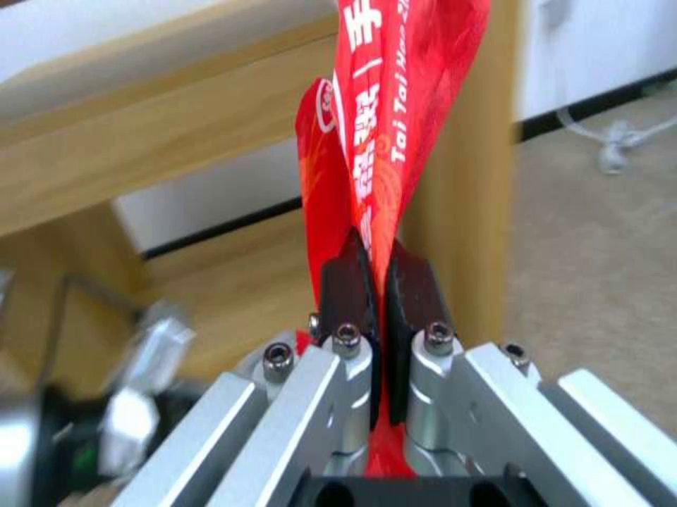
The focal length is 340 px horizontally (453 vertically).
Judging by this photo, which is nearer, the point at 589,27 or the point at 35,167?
the point at 35,167

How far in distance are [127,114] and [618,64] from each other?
131.7cm

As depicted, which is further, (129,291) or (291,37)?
(129,291)

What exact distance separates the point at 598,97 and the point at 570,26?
224 mm

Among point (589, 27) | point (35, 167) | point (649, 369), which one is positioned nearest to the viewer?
point (35, 167)

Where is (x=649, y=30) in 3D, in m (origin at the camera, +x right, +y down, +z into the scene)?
(0.919, -0.493, 1.002)

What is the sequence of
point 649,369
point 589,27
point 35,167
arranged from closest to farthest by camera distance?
1. point 35,167
2. point 649,369
3. point 589,27

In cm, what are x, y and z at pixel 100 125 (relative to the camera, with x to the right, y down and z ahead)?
(-23.7, -9.4, 33.4)

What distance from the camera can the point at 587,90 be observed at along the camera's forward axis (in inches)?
41.85

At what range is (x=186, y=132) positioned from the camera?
0.357 metres

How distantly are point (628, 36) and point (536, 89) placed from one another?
0.276m

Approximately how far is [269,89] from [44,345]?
50.7 centimetres

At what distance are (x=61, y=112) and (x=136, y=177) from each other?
7.5 cm

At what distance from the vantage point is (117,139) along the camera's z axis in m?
0.342

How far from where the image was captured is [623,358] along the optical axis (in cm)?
58.9

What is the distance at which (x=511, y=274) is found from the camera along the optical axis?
0.762 m

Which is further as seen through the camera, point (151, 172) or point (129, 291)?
point (129, 291)

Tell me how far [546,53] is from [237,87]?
100.8 centimetres

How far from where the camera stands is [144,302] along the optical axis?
30.38 inches

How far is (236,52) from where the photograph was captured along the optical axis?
0.340m

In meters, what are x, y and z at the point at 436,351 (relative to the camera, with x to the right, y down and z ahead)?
(0.026, 0.020, 0.091)

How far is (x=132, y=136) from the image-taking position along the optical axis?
1.130 ft

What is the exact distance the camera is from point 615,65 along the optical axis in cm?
103.6
